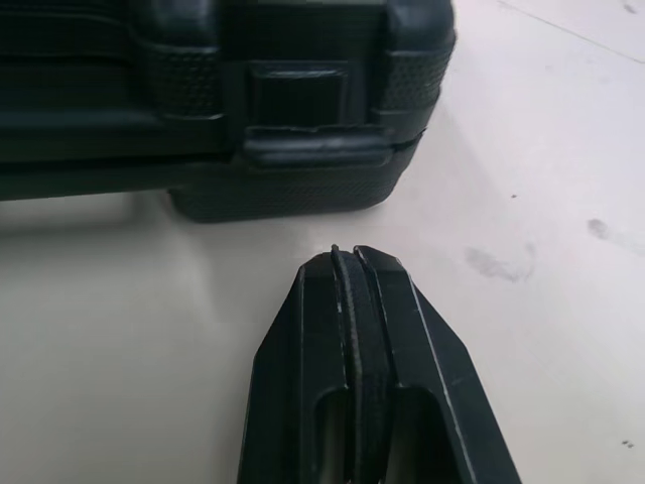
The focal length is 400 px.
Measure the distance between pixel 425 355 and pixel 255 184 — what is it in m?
0.056

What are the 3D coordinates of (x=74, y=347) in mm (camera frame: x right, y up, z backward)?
(-58, -25, -94)

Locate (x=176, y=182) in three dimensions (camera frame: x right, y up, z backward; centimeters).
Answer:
(-3.2, 1.3, -8.7)

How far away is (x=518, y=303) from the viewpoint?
4.66 inches

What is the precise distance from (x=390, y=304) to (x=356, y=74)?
4.5 centimetres

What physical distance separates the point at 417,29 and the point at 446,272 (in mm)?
71

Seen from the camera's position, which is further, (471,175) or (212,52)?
(471,175)

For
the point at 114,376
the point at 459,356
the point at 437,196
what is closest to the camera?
the point at 459,356

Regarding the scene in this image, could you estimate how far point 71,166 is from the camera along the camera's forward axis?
0.077 meters

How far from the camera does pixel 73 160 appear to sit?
0.250 ft

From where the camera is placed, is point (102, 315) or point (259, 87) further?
point (102, 315)

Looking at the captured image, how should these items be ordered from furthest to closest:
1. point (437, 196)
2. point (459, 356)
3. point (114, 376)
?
point (437, 196)
point (114, 376)
point (459, 356)

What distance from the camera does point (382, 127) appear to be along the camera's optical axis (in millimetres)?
86

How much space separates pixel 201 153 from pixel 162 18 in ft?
0.086

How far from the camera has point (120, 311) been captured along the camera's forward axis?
10.0 centimetres

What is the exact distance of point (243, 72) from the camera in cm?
7.2

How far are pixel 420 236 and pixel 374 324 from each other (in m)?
0.068

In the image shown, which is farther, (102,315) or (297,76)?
(102,315)

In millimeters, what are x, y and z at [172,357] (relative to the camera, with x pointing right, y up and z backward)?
(-36, -28, -97)

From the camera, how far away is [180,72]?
68 millimetres

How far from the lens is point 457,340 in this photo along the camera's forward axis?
6.5 centimetres

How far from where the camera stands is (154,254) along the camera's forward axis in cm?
10.8
